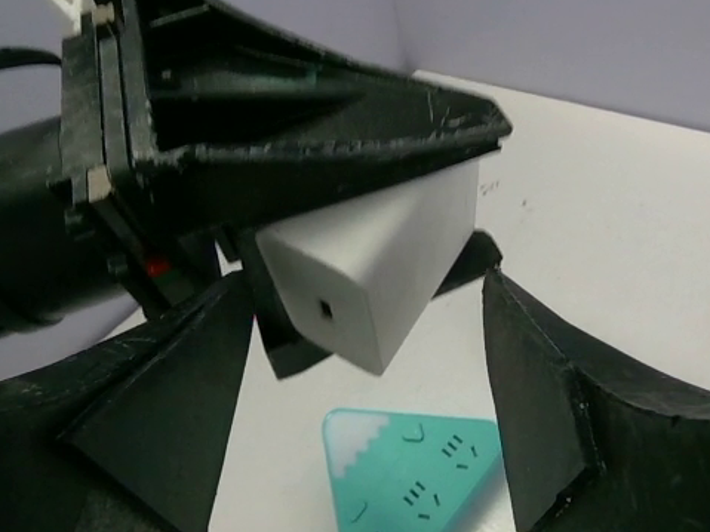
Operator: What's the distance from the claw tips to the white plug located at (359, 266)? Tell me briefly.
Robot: The fingertips are 2.3 centimetres from the white plug located at (359, 266).
